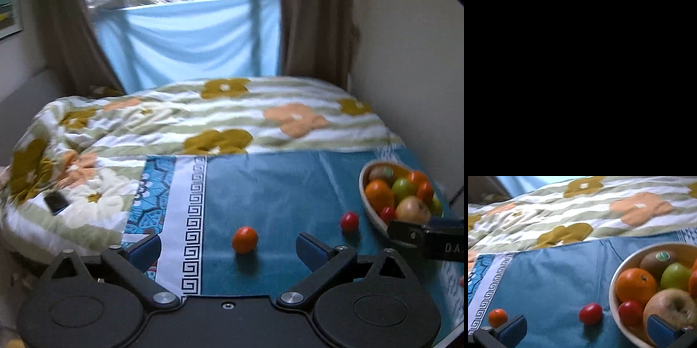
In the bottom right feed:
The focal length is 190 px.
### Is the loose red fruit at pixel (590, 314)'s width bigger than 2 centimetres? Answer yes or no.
Yes

